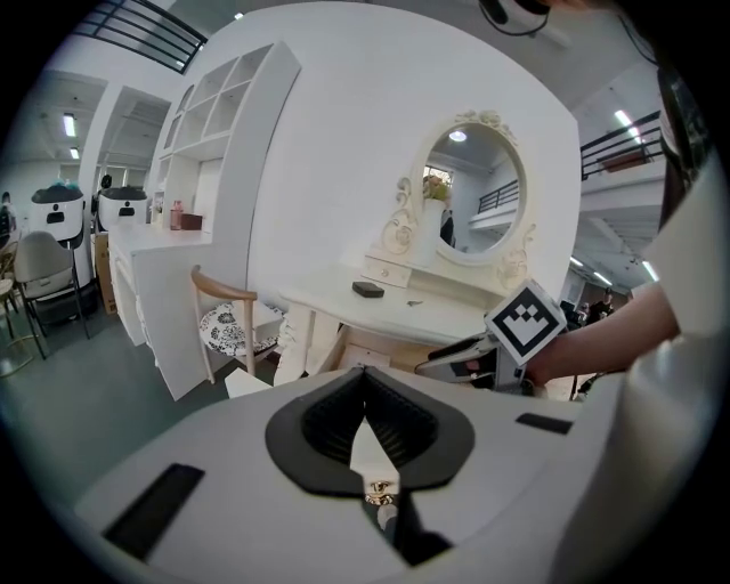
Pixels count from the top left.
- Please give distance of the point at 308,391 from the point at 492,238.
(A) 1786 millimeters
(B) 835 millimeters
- B
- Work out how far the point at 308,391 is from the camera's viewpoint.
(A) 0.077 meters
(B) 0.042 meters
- A
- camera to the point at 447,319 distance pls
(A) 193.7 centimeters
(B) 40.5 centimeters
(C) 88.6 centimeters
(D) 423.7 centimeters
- B
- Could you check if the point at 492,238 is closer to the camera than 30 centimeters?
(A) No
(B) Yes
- A
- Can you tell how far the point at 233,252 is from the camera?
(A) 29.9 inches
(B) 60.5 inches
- A
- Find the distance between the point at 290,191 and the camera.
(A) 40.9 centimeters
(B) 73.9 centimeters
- B
